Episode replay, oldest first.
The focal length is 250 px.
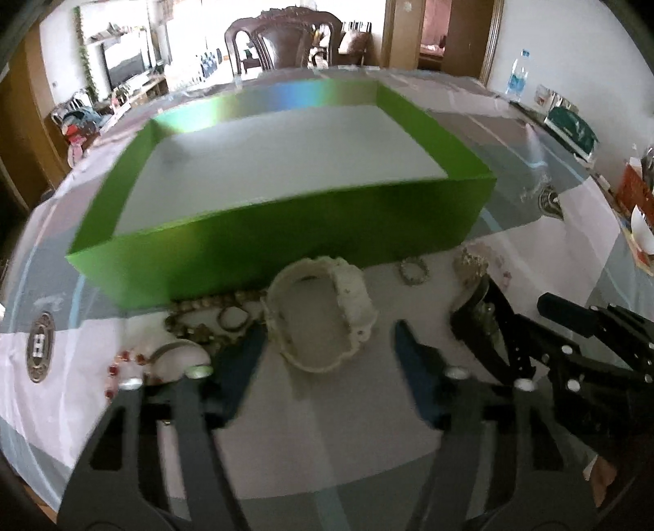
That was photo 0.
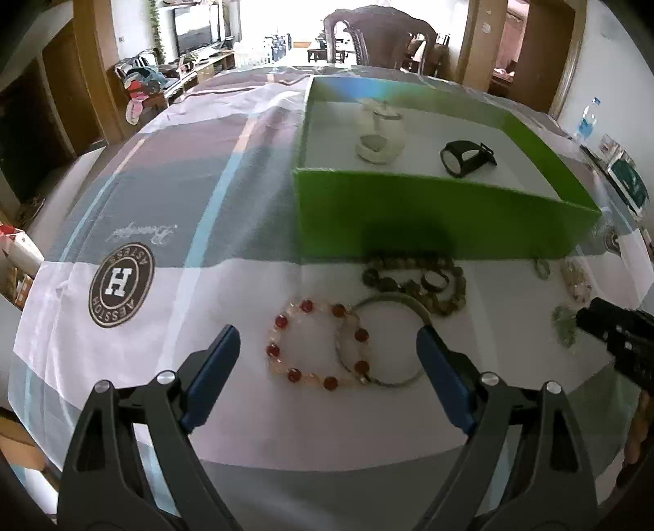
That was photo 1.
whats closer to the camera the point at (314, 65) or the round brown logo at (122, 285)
the round brown logo at (122, 285)
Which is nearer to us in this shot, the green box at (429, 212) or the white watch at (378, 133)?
the green box
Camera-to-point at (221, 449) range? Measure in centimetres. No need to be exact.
~10 cm
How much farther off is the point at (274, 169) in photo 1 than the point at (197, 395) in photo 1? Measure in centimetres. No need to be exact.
~17 cm
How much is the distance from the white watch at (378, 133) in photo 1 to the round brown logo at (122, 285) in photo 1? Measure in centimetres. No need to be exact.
~27 cm
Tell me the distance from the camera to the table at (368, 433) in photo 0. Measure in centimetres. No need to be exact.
~11 cm
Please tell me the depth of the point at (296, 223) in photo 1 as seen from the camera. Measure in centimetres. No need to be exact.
~19 cm
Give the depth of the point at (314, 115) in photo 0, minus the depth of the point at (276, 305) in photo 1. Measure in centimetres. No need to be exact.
11 cm
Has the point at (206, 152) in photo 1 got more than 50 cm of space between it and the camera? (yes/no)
no
